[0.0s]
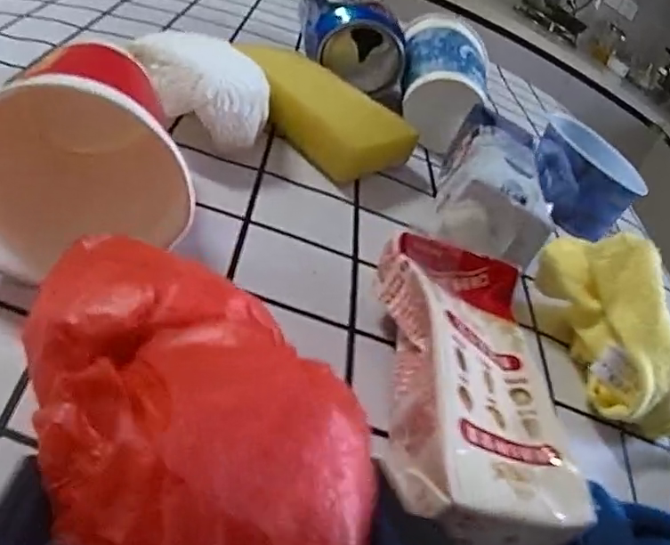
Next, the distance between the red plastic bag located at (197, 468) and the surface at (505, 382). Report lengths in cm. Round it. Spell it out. eleven centimetres
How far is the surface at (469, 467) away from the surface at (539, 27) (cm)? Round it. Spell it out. one hundred ninety-seven centimetres
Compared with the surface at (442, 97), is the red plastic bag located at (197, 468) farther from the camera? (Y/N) N
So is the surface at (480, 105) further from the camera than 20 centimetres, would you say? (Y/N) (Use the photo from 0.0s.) Y
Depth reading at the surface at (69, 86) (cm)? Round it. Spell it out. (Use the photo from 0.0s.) twelve centimetres
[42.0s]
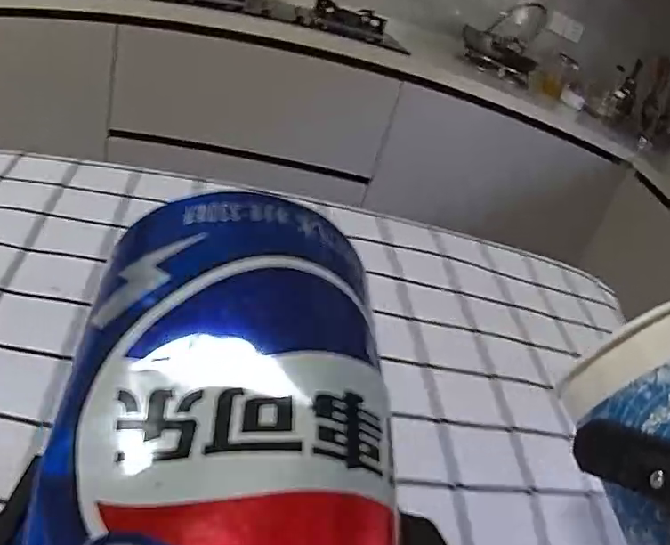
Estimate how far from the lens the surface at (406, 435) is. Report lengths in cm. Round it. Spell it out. twenty-four centimetres
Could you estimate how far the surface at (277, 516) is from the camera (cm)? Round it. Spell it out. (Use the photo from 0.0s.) eight centimetres
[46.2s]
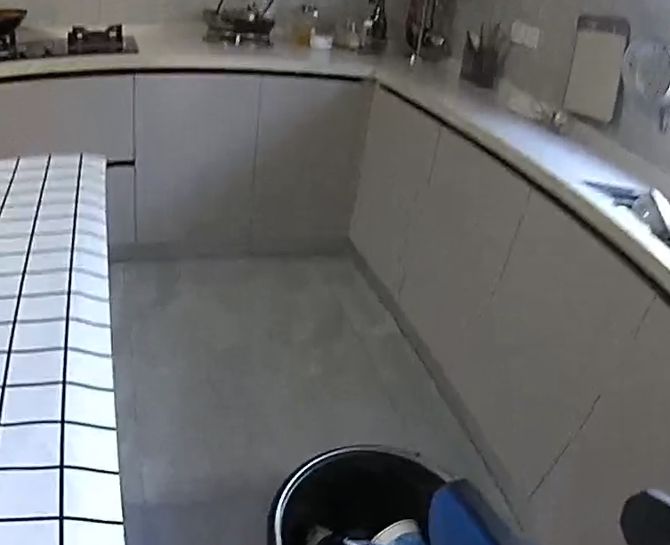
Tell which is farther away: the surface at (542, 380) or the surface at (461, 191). the surface at (461, 191)
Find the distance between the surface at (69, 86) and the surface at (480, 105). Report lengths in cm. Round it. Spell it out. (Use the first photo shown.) twenty-two centimetres
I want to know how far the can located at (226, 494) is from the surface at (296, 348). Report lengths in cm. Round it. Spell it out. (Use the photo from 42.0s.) three centimetres
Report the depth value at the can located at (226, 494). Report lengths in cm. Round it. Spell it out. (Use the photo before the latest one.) seven centimetres
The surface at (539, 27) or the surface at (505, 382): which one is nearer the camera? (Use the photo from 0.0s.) the surface at (505, 382)
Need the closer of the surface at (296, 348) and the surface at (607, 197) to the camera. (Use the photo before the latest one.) the surface at (296, 348)
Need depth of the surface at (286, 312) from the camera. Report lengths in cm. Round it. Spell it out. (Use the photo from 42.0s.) nine centimetres
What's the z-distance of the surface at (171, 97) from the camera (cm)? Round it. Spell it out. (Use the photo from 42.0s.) one hundred thirty-five centimetres
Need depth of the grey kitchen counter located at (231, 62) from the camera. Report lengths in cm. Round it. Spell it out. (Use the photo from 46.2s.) one hundred seventy-two centimetres
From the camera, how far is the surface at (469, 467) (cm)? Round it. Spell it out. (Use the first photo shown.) twelve centimetres
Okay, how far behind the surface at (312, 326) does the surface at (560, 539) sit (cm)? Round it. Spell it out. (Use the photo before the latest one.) thirteen centimetres
